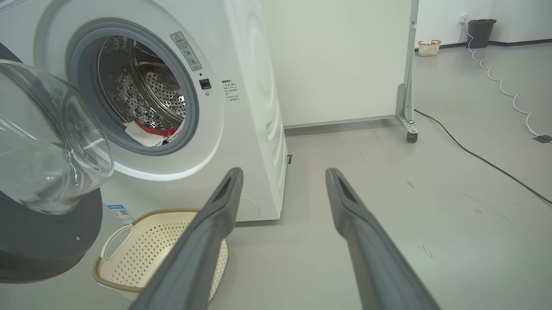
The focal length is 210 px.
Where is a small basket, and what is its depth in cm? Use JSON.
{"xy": [123, 271], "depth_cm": 49.5}
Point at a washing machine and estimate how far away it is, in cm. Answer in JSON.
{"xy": [198, 91], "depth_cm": 44.9}
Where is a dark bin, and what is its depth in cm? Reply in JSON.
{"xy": [480, 27], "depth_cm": 185.1}
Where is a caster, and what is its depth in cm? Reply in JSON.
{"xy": [411, 136], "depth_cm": 87.8}
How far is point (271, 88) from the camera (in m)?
0.70
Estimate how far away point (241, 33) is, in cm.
40.7
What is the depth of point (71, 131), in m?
0.32
